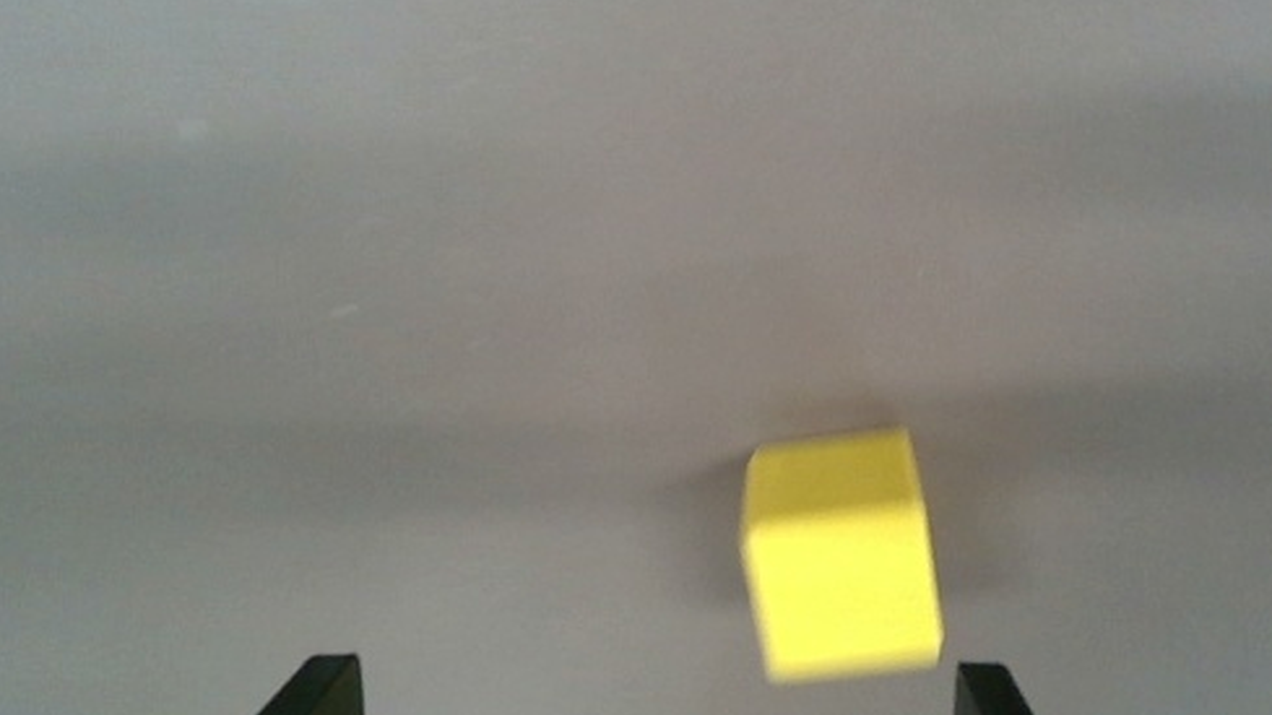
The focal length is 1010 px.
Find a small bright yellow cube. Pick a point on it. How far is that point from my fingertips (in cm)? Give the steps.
Where the fingertips would meet: at (668, 687), depth ≈ 16.4 cm
Small bright yellow cube: at (836, 536), depth ≈ 27.9 cm
Ahead = object depth − fingertip depth = 27.9 − 16.4 = 11.5 cm
Right of the fingertips ≈ 3.9 cm
Down from the fingertips ≈ 0.0 cm
Straight-line distance = √(ahead² + right² + down²) = √(11.5² + 3.9² + 0.0²) = 12.1 cm
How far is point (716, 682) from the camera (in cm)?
35.3
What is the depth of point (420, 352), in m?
0.32
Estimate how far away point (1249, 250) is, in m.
0.29
